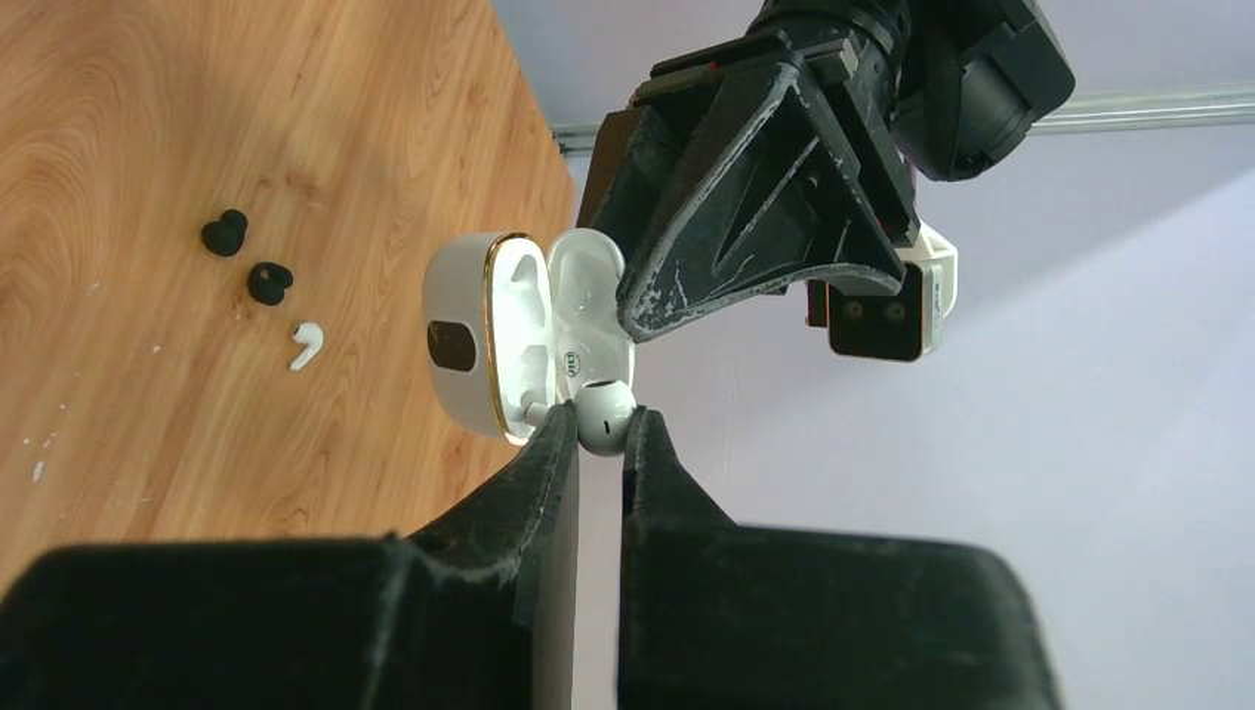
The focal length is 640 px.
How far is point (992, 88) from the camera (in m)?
0.249
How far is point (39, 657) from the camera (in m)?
0.031
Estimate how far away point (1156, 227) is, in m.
0.684
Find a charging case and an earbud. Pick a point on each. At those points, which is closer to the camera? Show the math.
Charging case: at (529, 339), depth ~ 16.1 cm
Earbud: at (307, 333), depth ~ 39.2 cm
Comparison: 16.1 < 39.2
Closer: charging case
